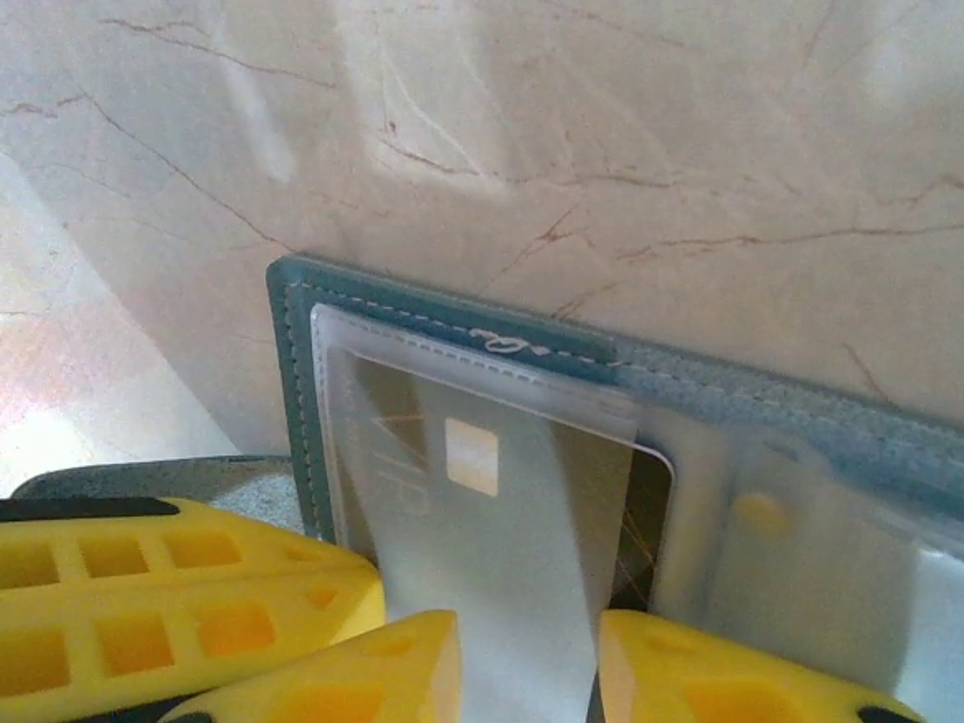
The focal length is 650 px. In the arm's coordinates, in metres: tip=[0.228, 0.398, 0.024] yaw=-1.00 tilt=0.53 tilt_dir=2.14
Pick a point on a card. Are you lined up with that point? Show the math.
Card: pixel (497, 514)
Where the gripper would land: (548, 619)
Error right in the image: about -0.009 m
Error up in the image: about 0.016 m
Image right, in the arm's axes = (cos(yaw), sin(yaw)) = (cos(-1.00), sin(-1.00)) = (0.540, -0.841)
Image up, in the arm's axes = (-sin(yaw), cos(yaw)) = (0.841, 0.540)
Move = error right * image right + error up * image up = -0.009 * (0.540, -0.841) + 0.016 * (0.841, 0.540) = (0.009, 0.016) m
New position = tip + move = (0.228, 0.398) + (0.009, 0.016) = (0.237, 0.414) m
Length of the move = sqrt(0.009^2 + 0.016^2) = 0.018 m
Lined up (within 0.02 m)? 0.018 < 0.02, so yes
